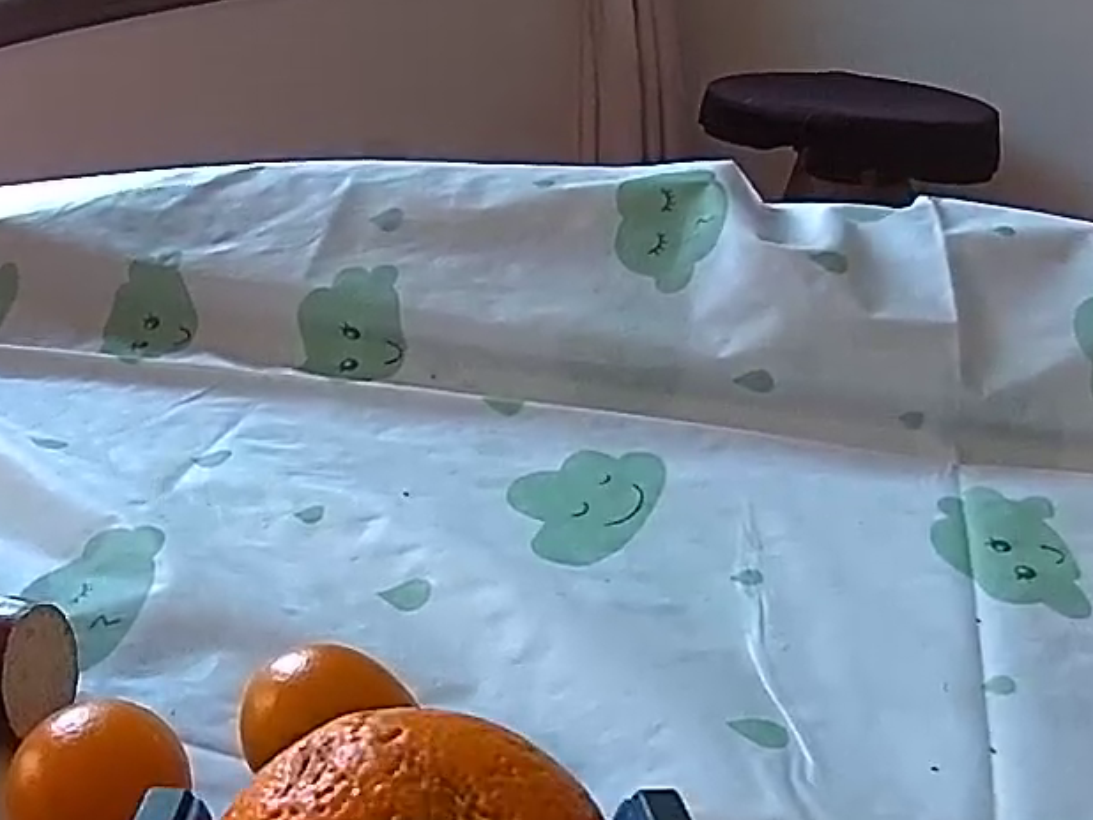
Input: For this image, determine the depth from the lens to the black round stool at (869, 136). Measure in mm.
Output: 1713
